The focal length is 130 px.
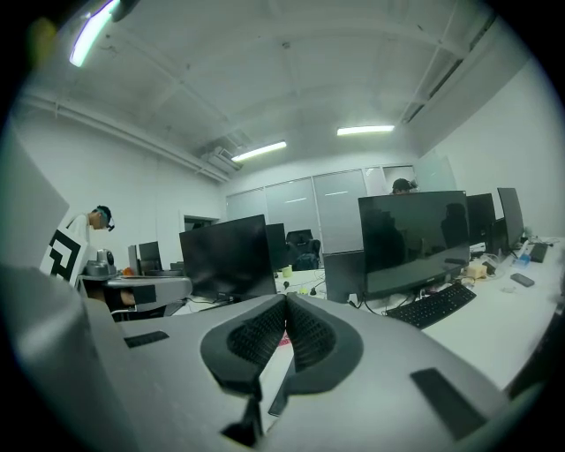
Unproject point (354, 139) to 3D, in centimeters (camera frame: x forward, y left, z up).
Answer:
(299.4, -189.7, 238.3)

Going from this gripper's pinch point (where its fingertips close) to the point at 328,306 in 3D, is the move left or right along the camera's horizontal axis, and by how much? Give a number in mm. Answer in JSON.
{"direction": "right", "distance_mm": 36}

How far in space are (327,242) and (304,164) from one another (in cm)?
208.5

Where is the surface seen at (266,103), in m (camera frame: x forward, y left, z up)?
(2.173, 0.367, 2.546)

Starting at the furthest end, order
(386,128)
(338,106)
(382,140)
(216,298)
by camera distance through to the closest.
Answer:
1. (382,140)
2. (338,106)
3. (386,128)
4. (216,298)

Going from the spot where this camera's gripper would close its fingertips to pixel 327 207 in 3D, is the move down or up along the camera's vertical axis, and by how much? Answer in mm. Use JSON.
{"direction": "up", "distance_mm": 545}

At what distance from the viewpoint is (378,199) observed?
1.409 ft

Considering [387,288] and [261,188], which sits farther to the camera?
[261,188]

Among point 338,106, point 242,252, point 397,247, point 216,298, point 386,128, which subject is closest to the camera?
point 397,247

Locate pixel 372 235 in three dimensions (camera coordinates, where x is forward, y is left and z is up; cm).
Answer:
(43.2, -31.6, -2.9)

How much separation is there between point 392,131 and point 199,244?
4968 millimetres

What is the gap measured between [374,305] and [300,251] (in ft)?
3.997

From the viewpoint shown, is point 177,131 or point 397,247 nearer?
point 397,247

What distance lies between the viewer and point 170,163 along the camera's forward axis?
2.389 metres

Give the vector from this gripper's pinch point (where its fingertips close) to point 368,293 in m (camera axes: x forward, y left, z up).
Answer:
(0.324, -0.328, -0.199)

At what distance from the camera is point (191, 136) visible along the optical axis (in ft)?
8.166

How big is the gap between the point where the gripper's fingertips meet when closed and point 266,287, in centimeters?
49.2

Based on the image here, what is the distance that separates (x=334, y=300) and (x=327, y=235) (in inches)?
104.58

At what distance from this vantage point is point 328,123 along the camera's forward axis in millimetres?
2877

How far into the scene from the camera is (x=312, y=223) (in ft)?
10.571

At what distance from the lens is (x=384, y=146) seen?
2797 mm

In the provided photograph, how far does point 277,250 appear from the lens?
112.7 centimetres

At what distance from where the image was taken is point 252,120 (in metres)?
2.559

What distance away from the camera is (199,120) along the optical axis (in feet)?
7.014

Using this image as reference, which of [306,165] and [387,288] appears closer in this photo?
[387,288]

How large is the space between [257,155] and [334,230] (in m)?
2.999

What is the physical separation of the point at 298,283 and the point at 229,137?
3.650 meters
